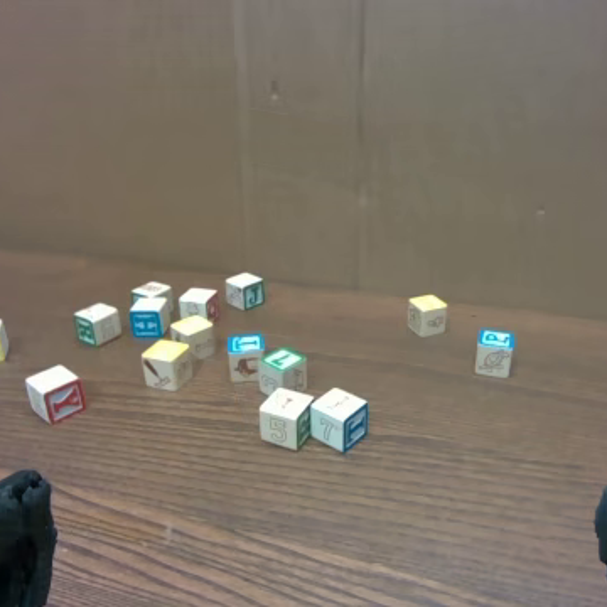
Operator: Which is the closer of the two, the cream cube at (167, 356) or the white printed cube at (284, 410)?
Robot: white printed cube
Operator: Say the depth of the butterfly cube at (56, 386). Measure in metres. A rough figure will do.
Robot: 0.42
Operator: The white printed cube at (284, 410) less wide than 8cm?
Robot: yes
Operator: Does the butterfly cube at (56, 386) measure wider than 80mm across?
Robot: no
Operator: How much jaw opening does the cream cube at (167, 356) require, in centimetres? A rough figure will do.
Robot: 4
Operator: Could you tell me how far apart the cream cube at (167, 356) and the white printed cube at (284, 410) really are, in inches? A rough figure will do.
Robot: 5
